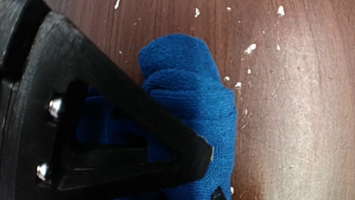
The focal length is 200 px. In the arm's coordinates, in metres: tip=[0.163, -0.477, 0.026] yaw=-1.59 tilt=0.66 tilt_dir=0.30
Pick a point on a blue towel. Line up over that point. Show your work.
Blue towel: pixel (184, 88)
Where the gripper would land: (197, 186)
Gap right in the image ≈ 0.002 m
Gap up in the image ≈ 0.049 m
Image right, in the arm's axes = (cos(yaw), sin(yaw)) = (cos(-1.59), sin(-1.59)) = (-0.019, -1.000)
Image up, in the arm's axes = (-sin(yaw), cos(yaw)) = (1.000, -0.019)
Move = gap right · image right + gap up · image up = 0.002 · (-0.019, -1.000) + 0.049 · (1.000, -0.019) = (0.049, -0.003) m
Goal = tip + move = (0.163, -0.477) + (0.049, -0.003) = (0.212, -0.480) m
Length of the move = √(0.049² + (-0.003)²) = 0.049 m
Already lined up (within 0.02 m)? 0.049 ≥ 0.02, so no
